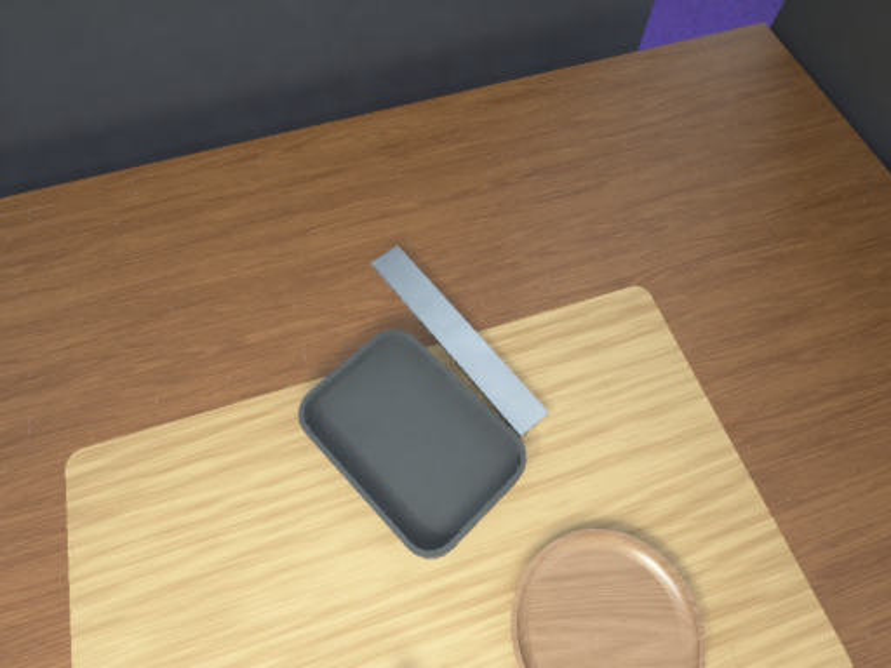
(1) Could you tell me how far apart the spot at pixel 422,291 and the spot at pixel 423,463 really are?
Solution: Around 15.5 cm.
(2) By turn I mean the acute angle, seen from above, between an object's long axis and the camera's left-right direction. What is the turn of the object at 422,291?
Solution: Around 52 deg.
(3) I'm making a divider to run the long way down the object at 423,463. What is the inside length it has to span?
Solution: Around 15.7 cm.
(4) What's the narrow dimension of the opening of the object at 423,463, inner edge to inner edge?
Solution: Around 10.9 cm.
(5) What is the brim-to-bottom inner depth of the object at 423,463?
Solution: Around 1.7 cm.
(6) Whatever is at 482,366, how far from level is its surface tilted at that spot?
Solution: Around 0 deg.
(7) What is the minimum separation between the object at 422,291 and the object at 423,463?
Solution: Around 0.5 cm.
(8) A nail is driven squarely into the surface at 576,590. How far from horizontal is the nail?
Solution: Around 90 deg.
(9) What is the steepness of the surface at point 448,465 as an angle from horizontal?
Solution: Around 0 deg.
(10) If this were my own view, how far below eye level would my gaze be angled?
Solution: Around 65 deg.
